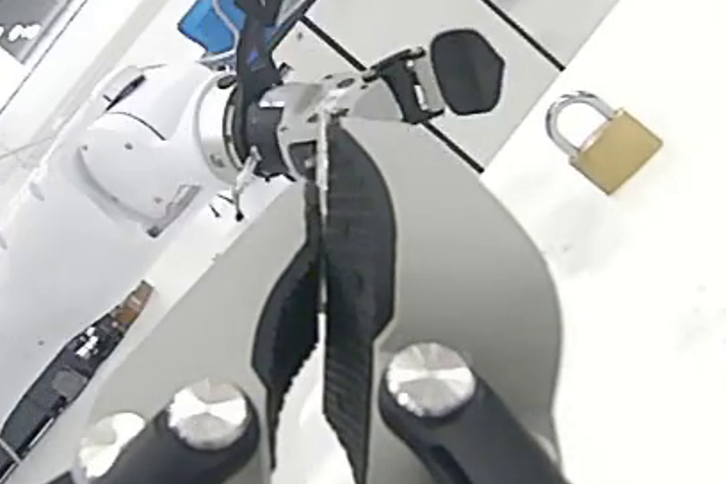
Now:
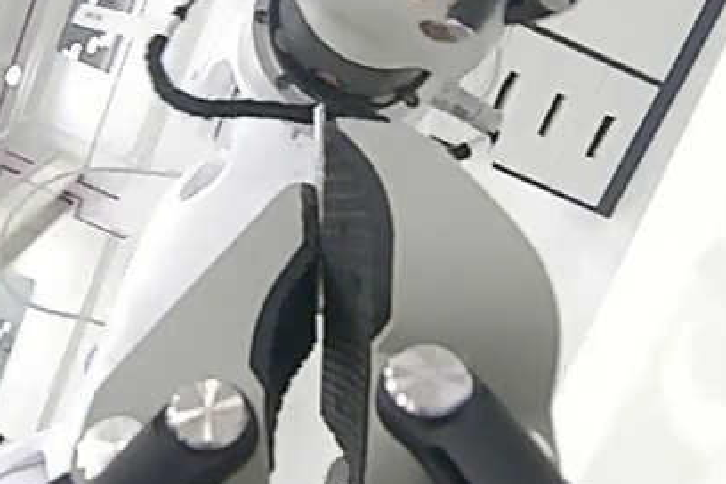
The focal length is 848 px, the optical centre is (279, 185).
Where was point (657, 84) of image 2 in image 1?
hidden
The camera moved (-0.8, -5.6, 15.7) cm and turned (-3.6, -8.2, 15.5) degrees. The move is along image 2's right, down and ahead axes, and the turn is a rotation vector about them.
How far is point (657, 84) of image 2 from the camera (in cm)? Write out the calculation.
Same point in image 1: hidden, so can't triangulate
Estimated depth ≈ 220.1 cm
